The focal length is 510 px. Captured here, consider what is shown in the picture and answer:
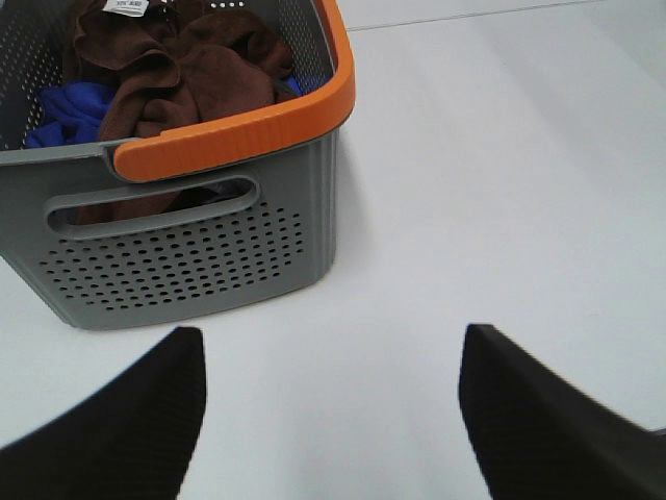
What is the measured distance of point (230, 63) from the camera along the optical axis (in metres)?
0.487

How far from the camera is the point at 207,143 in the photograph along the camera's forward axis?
10.78 inches

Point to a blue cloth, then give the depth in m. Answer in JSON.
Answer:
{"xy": [68, 109], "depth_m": 0.451}

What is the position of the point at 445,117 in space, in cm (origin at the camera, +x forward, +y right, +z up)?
(58.4, 13.0, 12.5)

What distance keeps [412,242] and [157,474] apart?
390mm

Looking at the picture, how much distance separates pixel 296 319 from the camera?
1.366 ft

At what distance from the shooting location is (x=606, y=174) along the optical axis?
519mm

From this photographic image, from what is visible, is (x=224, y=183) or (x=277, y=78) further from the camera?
(x=277, y=78)

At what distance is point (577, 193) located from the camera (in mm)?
502

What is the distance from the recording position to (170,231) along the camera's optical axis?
32.7 centimetres

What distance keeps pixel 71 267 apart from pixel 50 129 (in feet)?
0.539

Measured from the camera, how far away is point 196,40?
1.763 feet

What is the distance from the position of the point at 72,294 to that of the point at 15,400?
9.3 cm

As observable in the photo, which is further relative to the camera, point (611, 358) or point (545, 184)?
point (545, 184)

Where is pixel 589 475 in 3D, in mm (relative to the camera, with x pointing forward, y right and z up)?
(67, 33, -32)

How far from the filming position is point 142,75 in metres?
0.449

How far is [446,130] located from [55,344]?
42.9cm

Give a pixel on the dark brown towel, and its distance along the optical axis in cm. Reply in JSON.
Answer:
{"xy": [178, 78], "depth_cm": 44.6}

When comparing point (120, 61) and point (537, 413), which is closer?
point (537, 413)
